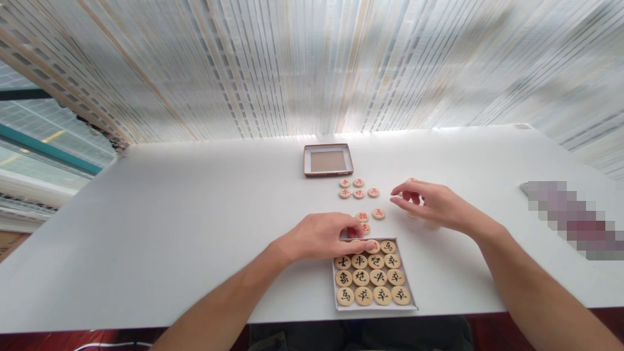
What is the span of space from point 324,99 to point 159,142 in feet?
1.82

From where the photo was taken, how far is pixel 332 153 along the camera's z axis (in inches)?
19.25

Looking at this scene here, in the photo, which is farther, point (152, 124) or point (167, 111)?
point (152, 124)

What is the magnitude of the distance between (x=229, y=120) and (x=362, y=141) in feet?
1.29

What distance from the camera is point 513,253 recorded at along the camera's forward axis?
0.23 meters

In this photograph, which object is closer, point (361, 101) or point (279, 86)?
point (279, 86)

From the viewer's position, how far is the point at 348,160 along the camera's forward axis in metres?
0.45

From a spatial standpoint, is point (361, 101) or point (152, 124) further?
point (152, 124)

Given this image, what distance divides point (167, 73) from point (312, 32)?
31.2cm

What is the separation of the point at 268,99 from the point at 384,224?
0.44 meters

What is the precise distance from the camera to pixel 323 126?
0.52 m

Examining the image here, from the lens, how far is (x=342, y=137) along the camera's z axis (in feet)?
1.79

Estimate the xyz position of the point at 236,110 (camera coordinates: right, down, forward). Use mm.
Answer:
(-191, -221, 459)

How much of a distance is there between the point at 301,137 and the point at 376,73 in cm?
28.7

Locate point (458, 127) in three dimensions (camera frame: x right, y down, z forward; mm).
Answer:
(456, -197, 515)

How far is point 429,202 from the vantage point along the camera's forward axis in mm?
285

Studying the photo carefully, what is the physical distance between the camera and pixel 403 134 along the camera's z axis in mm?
535

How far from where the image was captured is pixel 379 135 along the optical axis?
0.54 meters

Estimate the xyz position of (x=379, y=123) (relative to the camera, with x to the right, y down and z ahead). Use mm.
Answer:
(201, -205, 507)

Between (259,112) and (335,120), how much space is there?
204 mm

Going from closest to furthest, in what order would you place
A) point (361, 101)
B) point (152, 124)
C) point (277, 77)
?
point (277, 77)
point (361, 101)
point (152, 124)

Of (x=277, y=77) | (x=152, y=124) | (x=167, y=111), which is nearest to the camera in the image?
(x=277, y=77)

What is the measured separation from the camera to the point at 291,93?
0.40 metres
